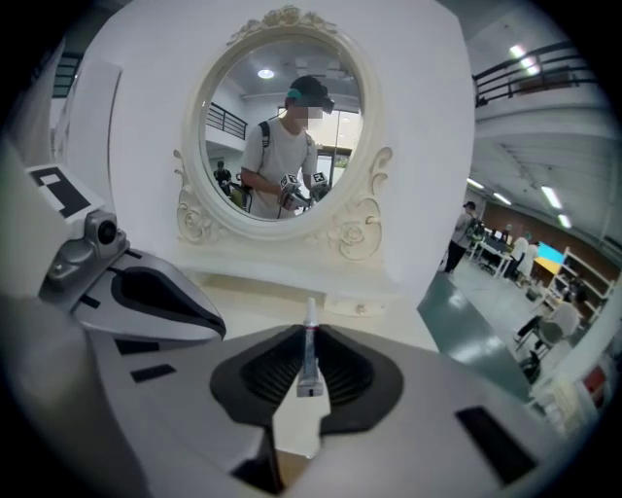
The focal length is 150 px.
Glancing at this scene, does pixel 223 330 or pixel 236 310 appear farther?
pixel 236 310

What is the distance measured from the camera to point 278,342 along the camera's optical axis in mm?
75

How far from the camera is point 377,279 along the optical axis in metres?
0.375

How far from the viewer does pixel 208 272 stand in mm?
331

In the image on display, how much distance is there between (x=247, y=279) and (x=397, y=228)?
0.482m

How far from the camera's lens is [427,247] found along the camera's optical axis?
0.422 metres

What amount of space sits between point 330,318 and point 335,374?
28.8 centimetres

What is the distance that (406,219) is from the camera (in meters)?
0.370

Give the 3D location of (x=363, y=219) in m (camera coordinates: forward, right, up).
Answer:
(0.364, 0.131, 0.083)

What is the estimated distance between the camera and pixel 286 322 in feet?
1.067

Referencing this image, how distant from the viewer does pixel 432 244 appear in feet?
1.378

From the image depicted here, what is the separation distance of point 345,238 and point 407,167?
0.825 ft

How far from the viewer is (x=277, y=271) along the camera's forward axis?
35.5 cm

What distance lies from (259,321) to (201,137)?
549mm

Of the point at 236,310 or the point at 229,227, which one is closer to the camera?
the point at 236,310

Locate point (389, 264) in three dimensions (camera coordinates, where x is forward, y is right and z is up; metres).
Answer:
(0.424, 0.236, -0.040)

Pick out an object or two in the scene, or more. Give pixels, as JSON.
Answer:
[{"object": "person", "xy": [284, 155]}]

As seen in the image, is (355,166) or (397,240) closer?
(355,166)
